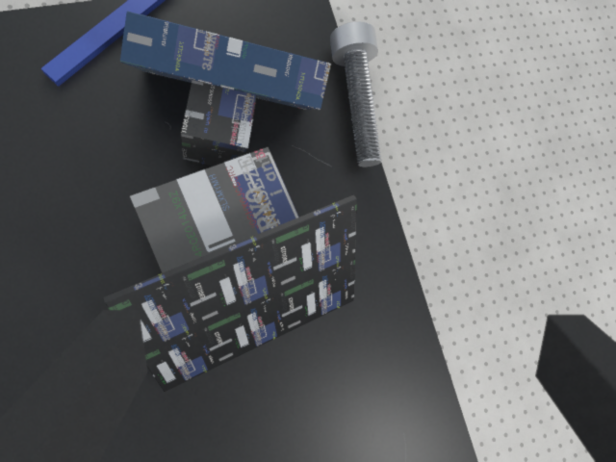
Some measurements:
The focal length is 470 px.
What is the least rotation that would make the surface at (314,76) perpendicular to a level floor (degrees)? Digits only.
66
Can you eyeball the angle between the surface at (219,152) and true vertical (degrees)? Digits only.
0
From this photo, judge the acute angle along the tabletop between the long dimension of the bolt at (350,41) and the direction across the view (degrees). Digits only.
83
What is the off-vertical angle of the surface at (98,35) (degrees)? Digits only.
90
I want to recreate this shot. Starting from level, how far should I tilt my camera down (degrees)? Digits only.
74
